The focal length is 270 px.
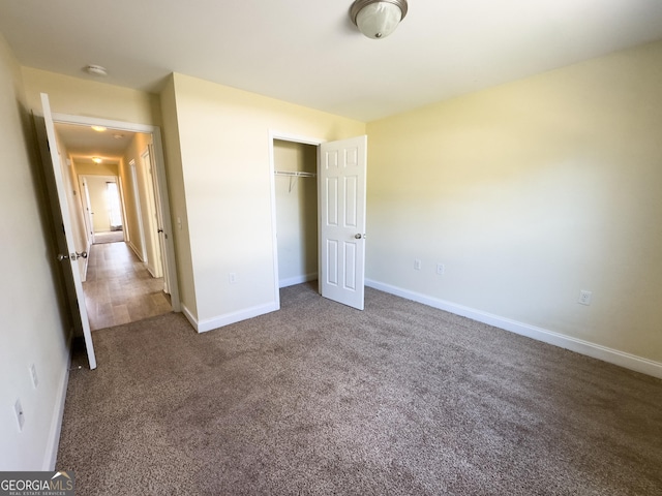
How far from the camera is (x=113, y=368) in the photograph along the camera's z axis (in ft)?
7.20

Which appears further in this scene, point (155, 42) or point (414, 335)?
point (414, 335)

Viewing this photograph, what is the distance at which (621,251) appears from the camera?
2.14 metres

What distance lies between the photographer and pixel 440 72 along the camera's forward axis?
7.68 ft

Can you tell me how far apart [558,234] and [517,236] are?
0.31 m

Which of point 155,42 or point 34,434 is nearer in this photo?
point 34,434

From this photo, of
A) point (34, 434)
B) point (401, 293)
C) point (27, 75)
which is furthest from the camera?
point (401, 293)

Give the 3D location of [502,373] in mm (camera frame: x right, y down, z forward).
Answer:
(1355, 994, 2127)

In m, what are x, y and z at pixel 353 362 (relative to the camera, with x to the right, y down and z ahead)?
(0.19, 0.97, 2.27)

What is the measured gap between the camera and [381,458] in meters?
1.43

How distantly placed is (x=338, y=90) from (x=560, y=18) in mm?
1722

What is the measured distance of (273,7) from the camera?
153cm

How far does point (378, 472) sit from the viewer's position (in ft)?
4.46

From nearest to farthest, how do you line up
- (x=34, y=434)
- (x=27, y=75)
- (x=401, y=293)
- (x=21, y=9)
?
(x=34, y=434), (x=21, y=9), (x=27, y=75), (x=401, y=293)

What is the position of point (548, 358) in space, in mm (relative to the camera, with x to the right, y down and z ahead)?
(1884, 953, 2326)

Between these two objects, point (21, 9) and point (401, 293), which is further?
point (401, 293)

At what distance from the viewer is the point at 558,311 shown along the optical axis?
8.16ft

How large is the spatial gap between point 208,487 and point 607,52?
3.82m

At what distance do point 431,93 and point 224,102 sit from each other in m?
2.11

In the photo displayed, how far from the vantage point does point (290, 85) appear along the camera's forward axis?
8.51 feet

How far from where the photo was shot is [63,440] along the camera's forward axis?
1.53 meters

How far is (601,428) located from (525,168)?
2047 mm

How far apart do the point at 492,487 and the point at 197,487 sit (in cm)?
142
